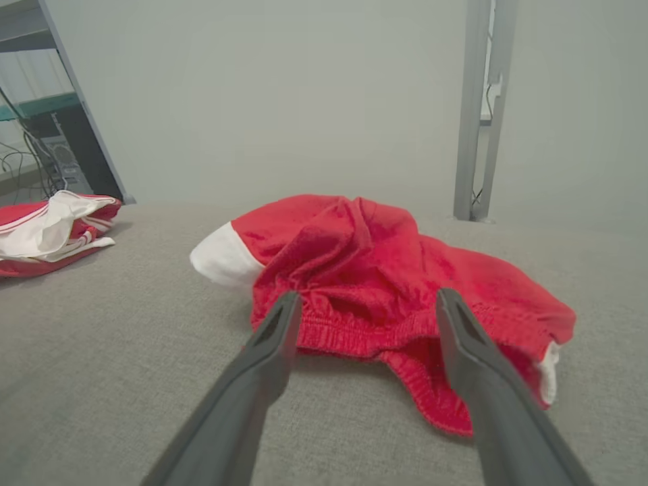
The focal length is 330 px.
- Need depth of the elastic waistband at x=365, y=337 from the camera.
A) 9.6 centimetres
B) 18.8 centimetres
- B)
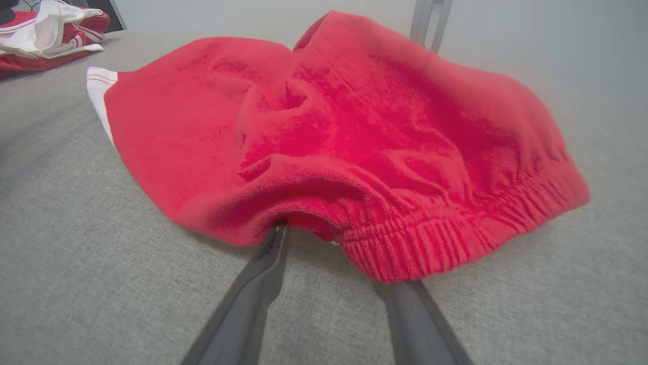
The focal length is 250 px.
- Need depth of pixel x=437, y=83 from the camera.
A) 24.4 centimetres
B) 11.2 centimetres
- B)
